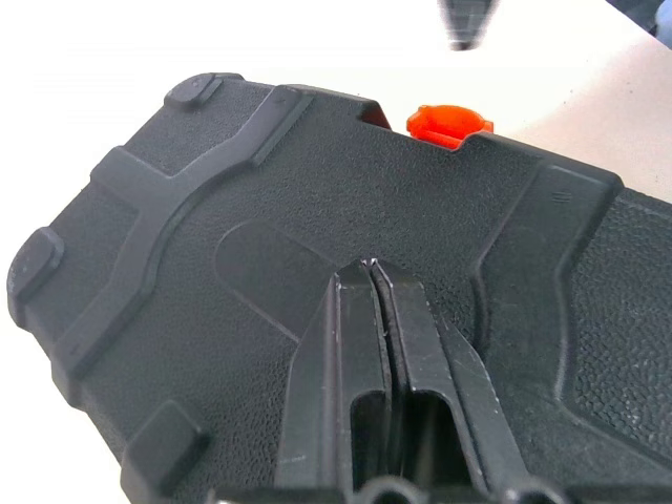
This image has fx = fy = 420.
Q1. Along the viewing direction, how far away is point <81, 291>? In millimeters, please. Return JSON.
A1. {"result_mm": 139}

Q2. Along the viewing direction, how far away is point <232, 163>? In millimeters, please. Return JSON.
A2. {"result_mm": 142}

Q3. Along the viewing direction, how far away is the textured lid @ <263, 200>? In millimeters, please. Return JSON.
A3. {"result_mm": 132}

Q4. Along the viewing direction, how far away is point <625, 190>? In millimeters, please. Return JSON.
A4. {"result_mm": 109}

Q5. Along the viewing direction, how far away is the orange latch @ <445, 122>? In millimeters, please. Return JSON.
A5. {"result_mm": 146}

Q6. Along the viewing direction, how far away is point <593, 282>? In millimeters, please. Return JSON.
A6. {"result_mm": 99}

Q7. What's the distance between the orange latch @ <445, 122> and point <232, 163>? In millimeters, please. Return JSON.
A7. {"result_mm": 76}

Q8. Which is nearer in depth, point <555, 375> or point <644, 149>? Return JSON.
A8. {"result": "point <555, 375>"}

